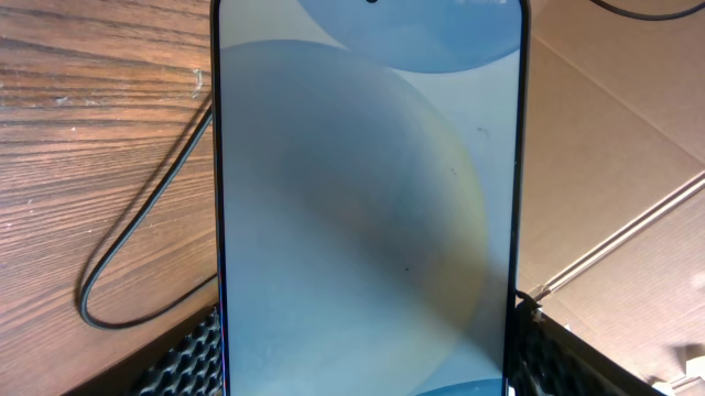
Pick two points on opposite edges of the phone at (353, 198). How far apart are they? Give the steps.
Real size ≈ 6.8 cm
Endpoints: (217, 198), (519, 198)
Size in pixels = 519 - 217 = 302 px
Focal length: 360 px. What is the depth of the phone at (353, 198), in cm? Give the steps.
Depth = focal length * real size / size in pixels = 360 * 6.8 / 302 = 8.1 cm
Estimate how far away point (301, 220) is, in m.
0.081
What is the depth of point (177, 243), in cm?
28.6
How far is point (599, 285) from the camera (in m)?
0.792
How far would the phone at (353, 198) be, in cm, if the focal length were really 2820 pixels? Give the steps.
Depth = focal length * real size / size in pixels = 2820 * 6.8 / 302 = 63.5 cm
